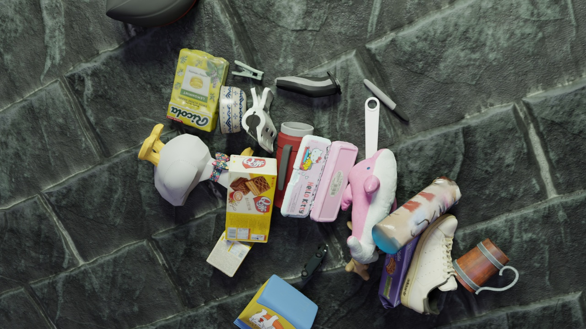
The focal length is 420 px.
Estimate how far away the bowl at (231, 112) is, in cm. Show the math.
Edge pixels: (232, 86), (232, 133)
Physical size parallel to the image plane ≈ 10.9 cm
Size in the image = 133 − 86 = 47 px
Depth = focal length × physical size / size in the image = 420 × 10.9 / 47 = 97.4 cm
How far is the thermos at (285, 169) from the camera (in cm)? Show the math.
Edge pixels: (310, 124), (274, 204)
Physical size parallel to the image plane ≈ 20.8 cm
Size in the image = √((310 − 274)² + (204 − 124)²) = 88 px
Depth = focal length × physical size / size in the image = 420 × 20.8 / 88 = 99.3 cm
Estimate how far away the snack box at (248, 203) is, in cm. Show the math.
Edge pixels: (253, 156), (246, 241)
Physical size parallel to the image plane ≈ 20.5 cm
Size in the image = √((253 − 246)² + (241 − 156)²) = 85 px
Depth = focal length × physical size / size in the image = 420 × 20.5 / 85 = 101.3 cm
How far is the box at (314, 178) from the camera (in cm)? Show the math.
Edge pixels: (328, 139), (303, 218)
Physical size parallel to the image plane ≈ 19.2 cm
Size in the image = √((328 − 303)² + (218 − 139)²) = 83 px
Depth = focal length × physical size / size in the image = 420 × 19.2 / 83 = 97.2 cm
